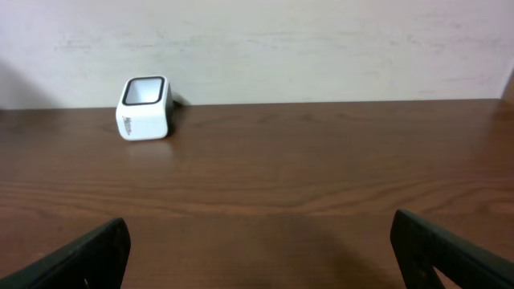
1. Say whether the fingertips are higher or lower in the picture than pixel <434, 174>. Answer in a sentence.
The fingertips are lower in the picture.
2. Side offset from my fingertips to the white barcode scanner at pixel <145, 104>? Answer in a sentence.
The horizontal offset in the image from the tool tip to the white barcode scanner at pixel <145, 104> is 7.8in to the left.
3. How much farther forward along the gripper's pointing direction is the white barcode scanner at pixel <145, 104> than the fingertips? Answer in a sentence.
Looking down the gripper's axis, the fingertips are behind the white barcode scanner at pixel <145, 104> by 14.9in.
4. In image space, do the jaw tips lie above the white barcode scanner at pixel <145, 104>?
No.
